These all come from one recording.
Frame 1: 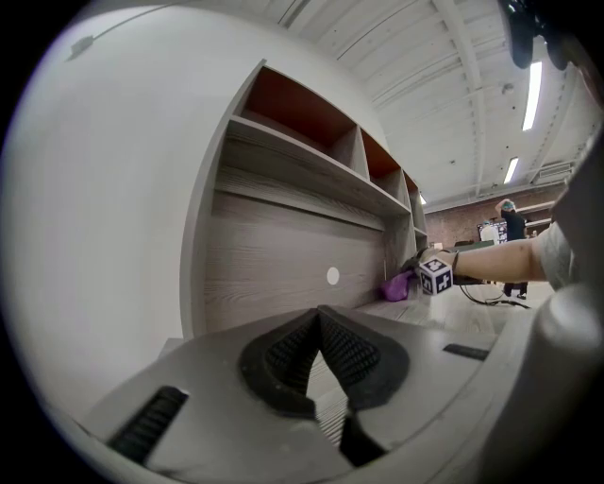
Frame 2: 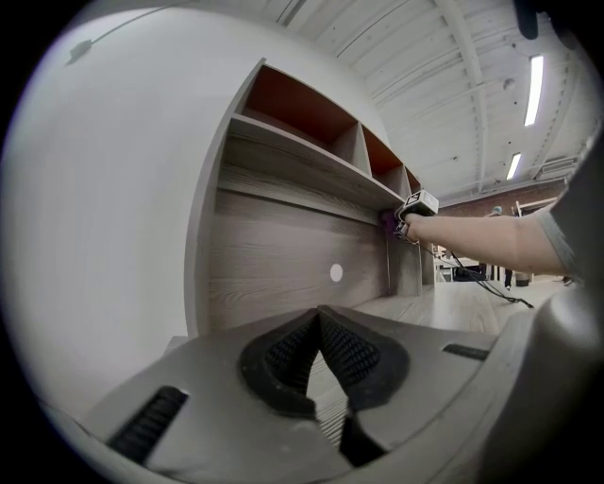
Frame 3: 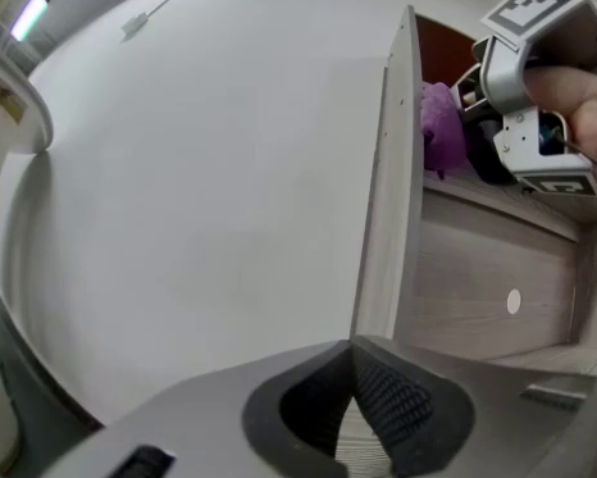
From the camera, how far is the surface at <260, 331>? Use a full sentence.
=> Relative to the camera, the surface at <260, 331> sits at a depth of 9.9 in.
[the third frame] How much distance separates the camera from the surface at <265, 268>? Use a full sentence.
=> Looking through the camera, the surface at <265, 268> is about 10.3 in away.
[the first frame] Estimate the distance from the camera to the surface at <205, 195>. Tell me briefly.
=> The depth of the surface at <205, 195> is 5.6 in.
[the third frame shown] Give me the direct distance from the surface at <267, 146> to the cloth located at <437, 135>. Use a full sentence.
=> The surface at <267, 146> and the cloth located at <437, 135> are 9.2 in apart.
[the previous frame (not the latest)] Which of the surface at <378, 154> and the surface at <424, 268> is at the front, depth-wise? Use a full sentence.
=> Of the surface at <378, 154> and the surface at <424, 268>, the one in front from the camera's view is the surface at <378, 154>.
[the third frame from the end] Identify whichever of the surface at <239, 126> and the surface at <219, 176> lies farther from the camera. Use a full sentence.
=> Between the surface at <239, 126> and the surface at <219, 176>, the one lying at greater depth is the surface at <219, 176>.
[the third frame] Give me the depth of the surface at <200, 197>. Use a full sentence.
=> In camera coordinates, the surface at <200, 197> has a depth of 11.2 in.
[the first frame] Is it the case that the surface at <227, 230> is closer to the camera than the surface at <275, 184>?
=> Yes.
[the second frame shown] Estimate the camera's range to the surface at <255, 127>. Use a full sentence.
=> The estimated depth of the surface at <255, 127> from the camera is 6.6 in.
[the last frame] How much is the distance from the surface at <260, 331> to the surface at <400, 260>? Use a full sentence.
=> The actual distance between the surface at <260, 331> and the surface at <400, 260> is close to 8.3 in.
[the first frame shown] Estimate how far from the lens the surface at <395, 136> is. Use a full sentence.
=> Relative to the camera, the surface at <395, 136> sits at a depth of 73.8 in.
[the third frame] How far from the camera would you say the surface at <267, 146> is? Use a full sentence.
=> The photo places the surface at <267, 146> at a depth of 11.3 in.
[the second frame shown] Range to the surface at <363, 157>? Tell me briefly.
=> The surface at <363, 157> sits 12.8 in from the camera.
